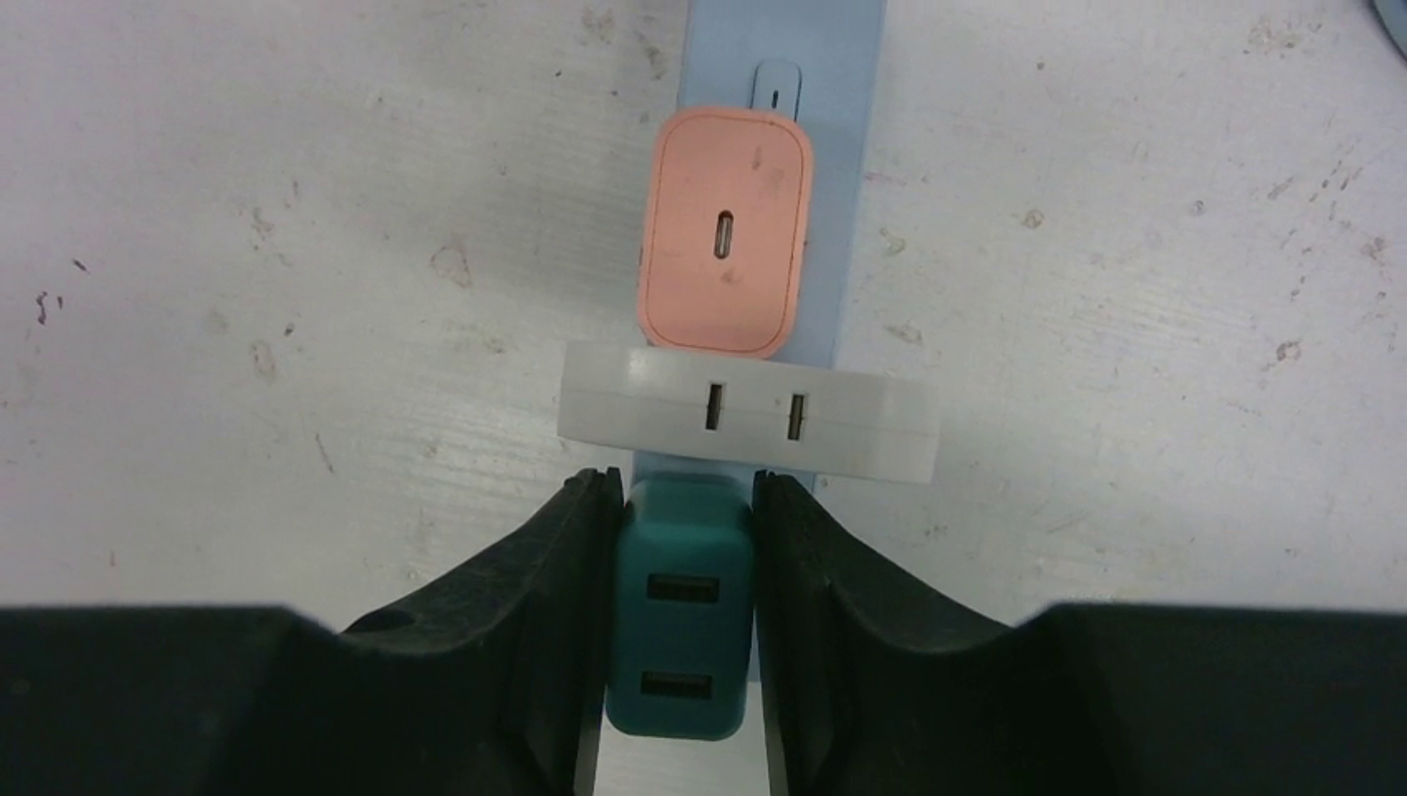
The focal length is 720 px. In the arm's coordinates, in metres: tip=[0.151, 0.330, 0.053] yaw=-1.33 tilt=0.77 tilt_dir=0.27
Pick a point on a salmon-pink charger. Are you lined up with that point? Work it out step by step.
Salmon-pink charger: at (725, 232)
Spot straight below the gripper: (683, 484)
Offset right in the image ≈ 0.009 m
Offset up in the image ≈ 0.049 m
Image right, in the arm's axes = (cos(yaw), sin(yaw)) = (cos(-1.33), sin(-1.33)) = (0.238, -0.971)
Image up, in the arm's axes = (-sin(yaw), cos(yaw)) = (0.971, 0.238)
Move = offset right × image right + offset up × image up = 0.009 × (0.238, -0.971) + 0.049 × (0.971, 0.238) = (0.050, 0.003) m
Goal = tip + move = (0.151, 0.330) + (0.050, 0.003) = (0.201, 0.333) m
Distance to move = √(0.050² + 0.003²) = 0.050 m
Lined up (within 0.02 m)? 0.050 ≥ 0.02, so no
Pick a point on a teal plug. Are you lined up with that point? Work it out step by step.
Teal plug: at (677, 639)
Spot straight below the gripper: (683, 484)
Offset right in the image ≈ 0.000 m
Offset up in the image ≈ -0.022 m
Image right, in the arm's axes = (cos(yaw), sin(yaw)) = (cos(-1.33), sin(-1.33)) = (0.238, -0.971)
Image up, in the arm's axes = (-sin(yaw), cos(yaw)) = (0.971, 0.238)
Move = offset right × image right + offset up × image up = 0.000 × (0.238, -0.971) + (-0.022) × (0.971, 0.238) = (-0.021, -0.005) m
Goal = tip + move = (0.151, 0.330) + (-0.021, -0.005) = (0.130, 0.325) m
Distance to move = √((-0.021)² + (-0.005)²) = 0.022 m
Lined up (within 0.02 m)? 0.022 ≥ 0.02, so no
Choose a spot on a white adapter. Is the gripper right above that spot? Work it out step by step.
White adapter: at (745, 415)
Spot straight below the gripper: (683, 484)
Offset right in the image ≈ 0.012 m
Offset up in the image ≈ 0.019 m
Image right, in the arm's axes = (cos(yaw), sin(yaw)) = (cos(-1.33), sin(-1.33)) = (0.238, -0.971)
Image up, in the arm's axes = (-sin(yaw), cos(yaw)) = (0.971, 0.238)
Move = offset right × image right + offset up × image up = 0.012 × (0.238, -0.971) + 0.019 × (0.971, 0.238) = (0.021, -0.007) m
Goal = tip + move = (0.151, 0.330) + (0.021, -0.007) = (0.172, 0.323) m
Distance to move = √(0.021² + (-0.007)²) = 0.022 m
Lined up (within 0.02 m)? 0.022 ≥ 0.02, so no
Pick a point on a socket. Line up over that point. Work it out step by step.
Socket: at (777, 83)
Spot straight below the gripper: (683, 484)
Offset right in the image ≈ 0.020 m
Offset up in the image ≈ 0.087 m
Image right, in the arm's axes = (cos(yaw), sin(yaw)) = (cos(-1.33), sin(-1.33)) = (0.238, -0.971)
Image up, in the arm's axes = (-sin(yaw), cos(yaw)) = (0.971, 0.238)
Move = offset right × image right + offset up × image up = 0.020 × (0.238, -0.971) + 0.087 × (0.971, 0.238) = (0.089, 0.001) m
Goal = tip + move = (0.151, 0.330) + (0.089, 0.001) = (0.240, 0.331) m
Distance to move = √(0.089² + 0.001²) = 0.089 m
Lined up already (within 0.02 m)? 0.089 ≥ 0.02, so no
